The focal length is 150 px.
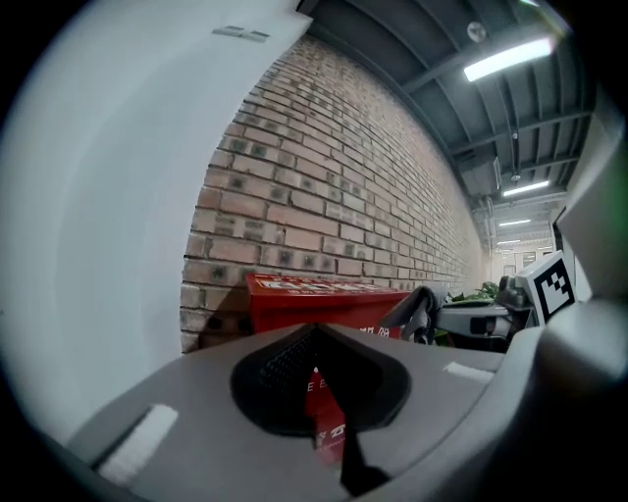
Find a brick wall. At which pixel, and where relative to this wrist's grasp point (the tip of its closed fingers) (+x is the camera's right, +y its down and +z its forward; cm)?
[334, 176], offset (6.3, -32.0, 39.3)

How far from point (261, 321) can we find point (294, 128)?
591mm

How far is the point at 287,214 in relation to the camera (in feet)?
1.342

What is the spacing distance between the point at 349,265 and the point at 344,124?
2.165 ft

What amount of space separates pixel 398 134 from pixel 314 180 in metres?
0.999

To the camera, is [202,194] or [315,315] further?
[202,194]

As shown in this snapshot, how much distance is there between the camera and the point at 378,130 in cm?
71.4

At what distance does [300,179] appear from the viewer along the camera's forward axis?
436 millimetres

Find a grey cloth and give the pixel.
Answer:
(420, 310)

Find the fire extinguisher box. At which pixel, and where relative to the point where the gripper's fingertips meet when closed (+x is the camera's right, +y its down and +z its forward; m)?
(314,298), offset (-0.008, 0.012, 0.085)

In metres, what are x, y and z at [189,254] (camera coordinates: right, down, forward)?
(-0.290, 0.010, 0.285)

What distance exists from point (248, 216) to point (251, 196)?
2.21 inches

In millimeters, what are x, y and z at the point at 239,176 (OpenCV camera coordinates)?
(-201, -197, 350)

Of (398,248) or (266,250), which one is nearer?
(266,250)

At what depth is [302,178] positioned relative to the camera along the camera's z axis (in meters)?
0.439

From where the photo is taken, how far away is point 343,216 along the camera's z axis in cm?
50.7

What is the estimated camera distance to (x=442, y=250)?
3.385ft

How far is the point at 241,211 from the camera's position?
349 mm

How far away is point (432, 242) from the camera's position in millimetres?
915

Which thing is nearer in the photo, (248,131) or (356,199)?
(248,131)
